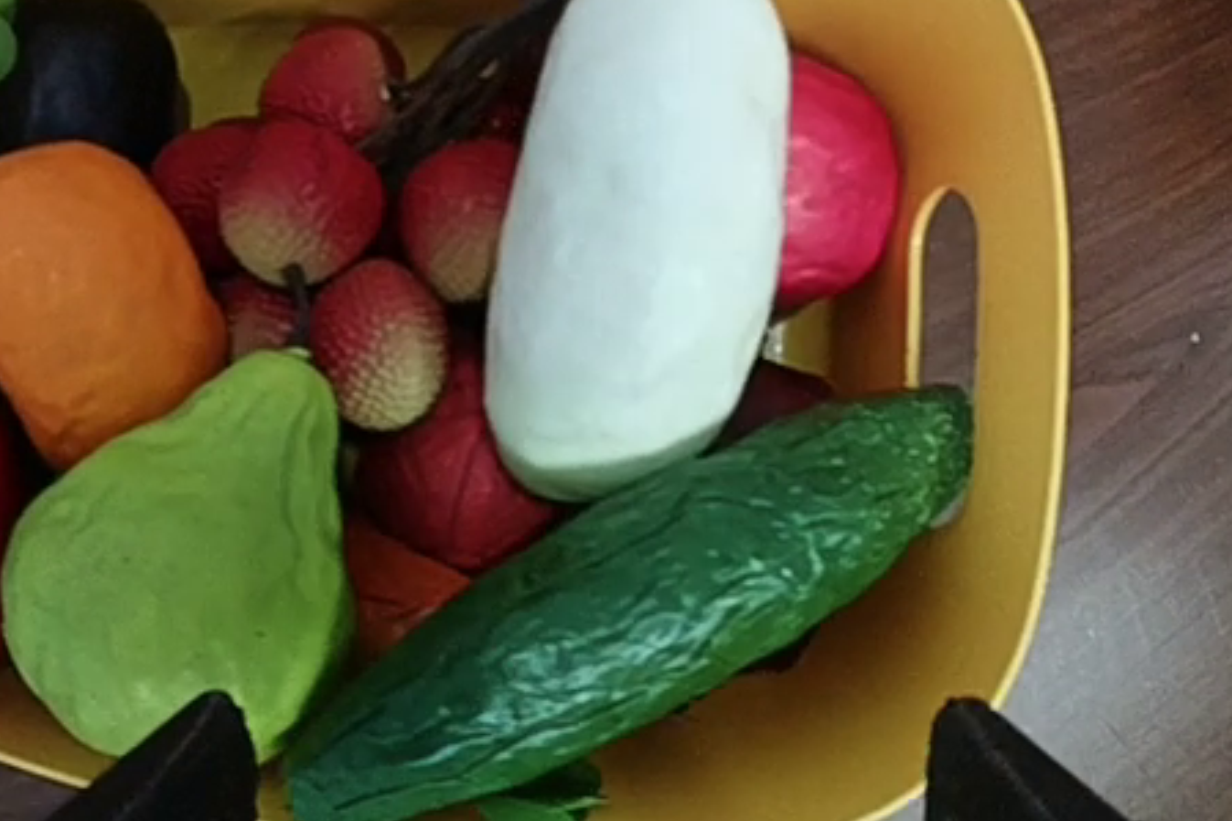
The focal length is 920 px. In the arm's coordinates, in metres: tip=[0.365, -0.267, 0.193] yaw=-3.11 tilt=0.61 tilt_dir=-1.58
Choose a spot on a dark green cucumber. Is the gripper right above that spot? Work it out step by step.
Dark green cucumber: pixel (717, 558)
Going straight down, the gripper lands at: (579, 648)
Offset right in the image ≈ 0.024 m
Offset up in the image ≈ 0.015 m
Image right, in the arm's axes = (cos(yaw), sin(yaw)) = (cos(-3.11), sin(-3.11)) = (-1.000, -0.032)
Image up, in the arm's axes = (-sin(yaw), cos(yaw)) = (0.032, -1.000)
Move = offset right * image right + offset up * image up = 0.024 * (-1.000, -0.032) + 0.015 * (0.032, -1.000) = (-0.024, -0.016) m
Target = tip + move = (0.365, -0.267) + (-0.024, -0.016) = (0.341, -0.283) m
Length of the move = sqrt((-0.024)^2 + (-0.016)^2) = 0.029 m
Lined up (within 0.02 m)? 0.029 >= 0.02, so no
